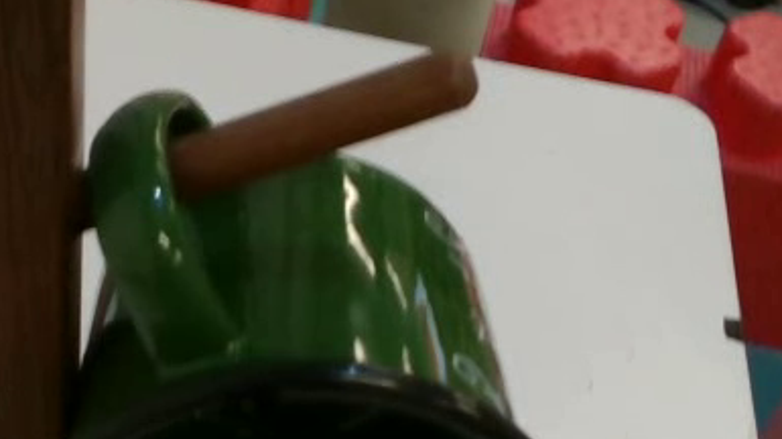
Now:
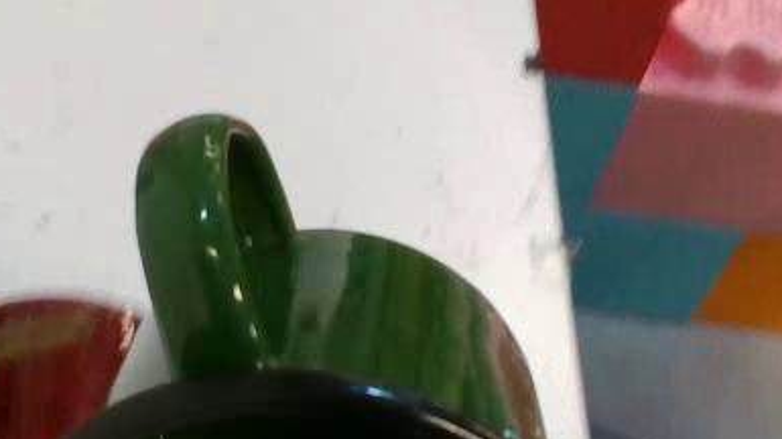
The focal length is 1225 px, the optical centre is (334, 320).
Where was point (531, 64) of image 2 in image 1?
[731, 332]
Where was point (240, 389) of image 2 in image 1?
moved
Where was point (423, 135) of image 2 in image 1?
[617, 394]
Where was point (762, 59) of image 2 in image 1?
out of view
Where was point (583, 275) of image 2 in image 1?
out of view
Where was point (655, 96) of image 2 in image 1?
out of view
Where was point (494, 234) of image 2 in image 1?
out of view
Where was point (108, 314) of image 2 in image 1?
out of view
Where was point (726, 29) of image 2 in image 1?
out of view
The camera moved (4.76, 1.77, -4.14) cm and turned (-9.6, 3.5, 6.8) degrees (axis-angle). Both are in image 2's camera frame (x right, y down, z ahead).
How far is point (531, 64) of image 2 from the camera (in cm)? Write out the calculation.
Same point in image 1: (731, 332)
Lens distortion: small
Corrected for the turn = (731, 332) rotated by (9.6, -3.5, -6.8) degrees = (642, 84)
Parallax in x = 642 − 531 = 111 px
Pixels from centre = 642 − 334 = 308 px
Depth = (focal length × move right − pixels from centre × move ahead) ÷ parallax = (1225 × 4.76 − 308 × (-4.14)) ÷ 111 = (5831 − (-1275.12)) ÷ 111 = 7106.12 ÷ 111 = 64.0 cm
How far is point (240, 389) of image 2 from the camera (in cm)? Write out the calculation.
Same point in image 1: it moved, so can't triangulate
Depth by eye ≈ 13.4 cm
